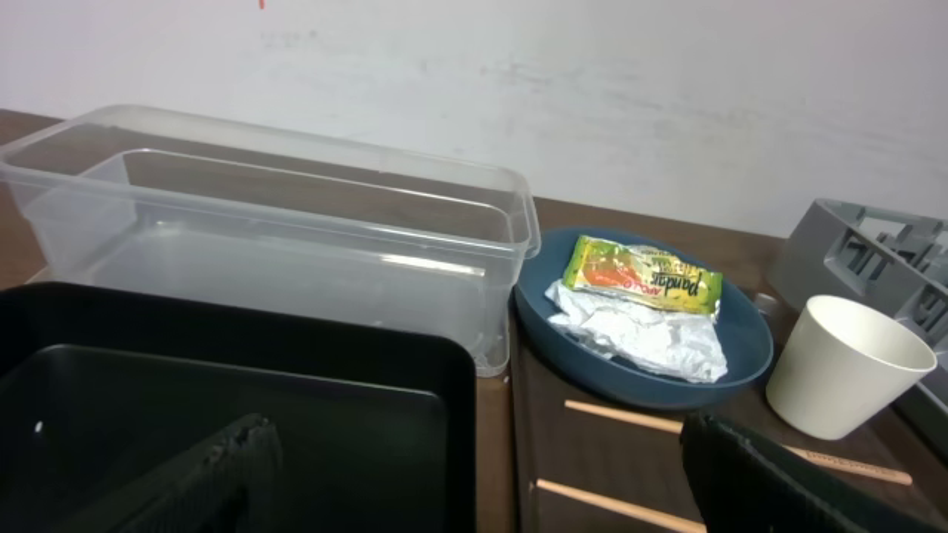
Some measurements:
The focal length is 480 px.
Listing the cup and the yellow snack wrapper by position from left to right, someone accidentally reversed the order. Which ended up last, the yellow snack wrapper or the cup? the yellow snack wrapper
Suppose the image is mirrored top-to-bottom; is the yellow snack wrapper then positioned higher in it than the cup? no
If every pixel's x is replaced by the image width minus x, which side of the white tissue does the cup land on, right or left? left
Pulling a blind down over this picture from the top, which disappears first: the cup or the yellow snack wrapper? the yellow snack wrapper
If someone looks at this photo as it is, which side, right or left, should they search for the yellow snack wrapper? right
